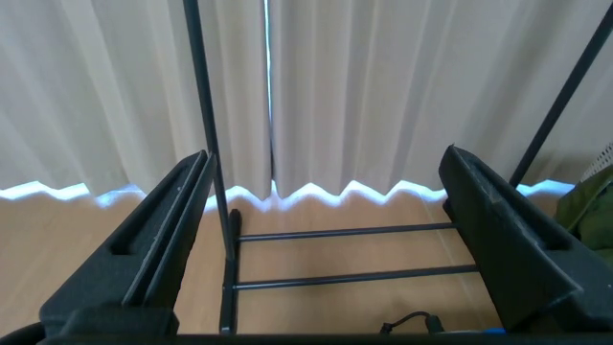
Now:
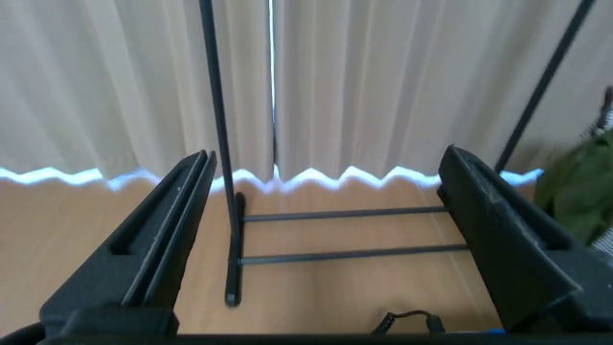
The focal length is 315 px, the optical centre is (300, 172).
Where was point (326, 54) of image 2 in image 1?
[326, 64]
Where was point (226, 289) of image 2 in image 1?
[220, 318]
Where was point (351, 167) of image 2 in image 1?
[353, 181]
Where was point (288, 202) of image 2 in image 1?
[287, 221]
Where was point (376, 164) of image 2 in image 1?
[380, 178]
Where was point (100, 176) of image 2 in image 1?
[87, 192]
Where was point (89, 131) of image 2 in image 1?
[75, 146]
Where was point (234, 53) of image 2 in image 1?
[228, 63]
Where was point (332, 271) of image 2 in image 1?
[334, 297]
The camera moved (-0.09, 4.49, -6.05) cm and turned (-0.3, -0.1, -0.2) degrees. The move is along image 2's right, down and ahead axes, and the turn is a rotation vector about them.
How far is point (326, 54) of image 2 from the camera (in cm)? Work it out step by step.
Same point in image 1: (326, 64)
Lens distortion: small
Without the rotation = (326, 64) rotated by (0.3, 0.1, 0.2) degrees = (327, 62)
Parallax in y = 62 − 54 = 8 px, too small to triangulate
Estimated depth ≈ 88.7 cm
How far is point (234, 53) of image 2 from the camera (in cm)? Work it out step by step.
Same point in image 1: (228, 63)
Lens distortion: small
Without the rotation = (228, 63) rotated by (0.3, 0.1, 0.2) degrees = (229, 61)
Parallax in y = 61 − 53 = 8 px, too small to triangulate
Estimated depth ≈ 90.8 cm
